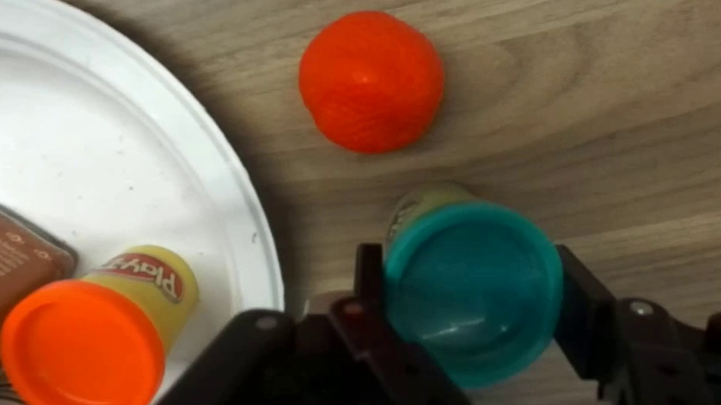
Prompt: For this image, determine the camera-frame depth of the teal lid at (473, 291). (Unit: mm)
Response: I'd estimate 154 millimetres.

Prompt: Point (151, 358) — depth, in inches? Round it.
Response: It's roughly 7 inches from the lens.

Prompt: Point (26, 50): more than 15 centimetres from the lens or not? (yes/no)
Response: Yes.

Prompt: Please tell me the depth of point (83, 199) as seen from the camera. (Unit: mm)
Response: It's 220 millimetres away.

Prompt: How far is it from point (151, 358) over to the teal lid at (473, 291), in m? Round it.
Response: I'd say 0.10 metres.

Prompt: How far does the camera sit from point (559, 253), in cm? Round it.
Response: The depth is 16 centimetres.

